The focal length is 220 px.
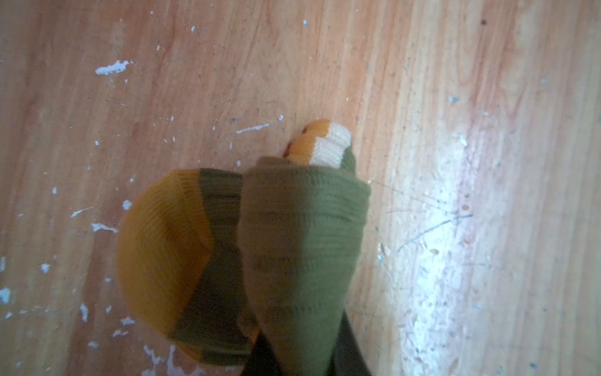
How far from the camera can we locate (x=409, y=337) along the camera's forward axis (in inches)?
4.09

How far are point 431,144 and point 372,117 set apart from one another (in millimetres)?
31

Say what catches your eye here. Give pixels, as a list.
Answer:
- rolled olive green sock [300,248]

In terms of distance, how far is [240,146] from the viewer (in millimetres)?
126

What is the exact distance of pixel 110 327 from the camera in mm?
142

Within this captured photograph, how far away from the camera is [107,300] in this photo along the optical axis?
14.3 cm

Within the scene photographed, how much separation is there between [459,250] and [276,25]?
5.77 inches

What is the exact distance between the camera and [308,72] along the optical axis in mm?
119

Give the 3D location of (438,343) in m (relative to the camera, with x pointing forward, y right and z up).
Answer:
(0.101, 0.063, -0.066)

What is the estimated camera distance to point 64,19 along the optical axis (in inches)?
6.36

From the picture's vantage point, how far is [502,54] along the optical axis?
0.324ft

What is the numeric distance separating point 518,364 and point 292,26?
7.38 inches

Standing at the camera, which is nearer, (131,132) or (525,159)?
(525,159)

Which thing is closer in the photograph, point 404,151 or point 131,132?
point 404,151

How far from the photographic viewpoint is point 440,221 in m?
0.102

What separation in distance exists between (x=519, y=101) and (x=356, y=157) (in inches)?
2.99

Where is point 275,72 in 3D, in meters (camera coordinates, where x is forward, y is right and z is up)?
(0.123, -0.014, 0.062)

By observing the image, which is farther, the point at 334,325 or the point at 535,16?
the point at 535,16
